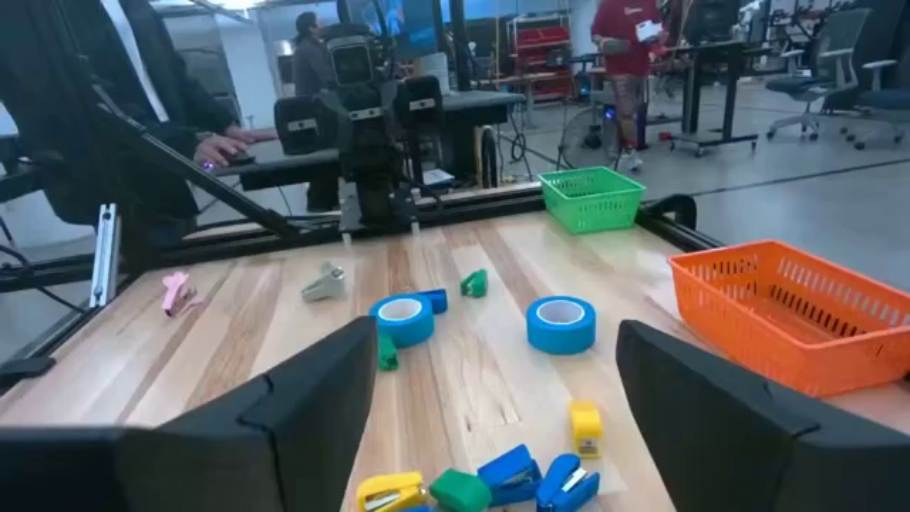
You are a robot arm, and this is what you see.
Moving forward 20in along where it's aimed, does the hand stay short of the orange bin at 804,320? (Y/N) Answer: N
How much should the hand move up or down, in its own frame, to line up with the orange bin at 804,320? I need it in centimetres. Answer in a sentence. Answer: The gripper's vertical error to the orange bin at 804,320, expressed in its own frame, is 13.4cm down.
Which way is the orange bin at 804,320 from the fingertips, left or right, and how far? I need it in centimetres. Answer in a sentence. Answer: Measured left/right from the fingertips, the orange bin at 804,320 sits 28.9cm to the right.
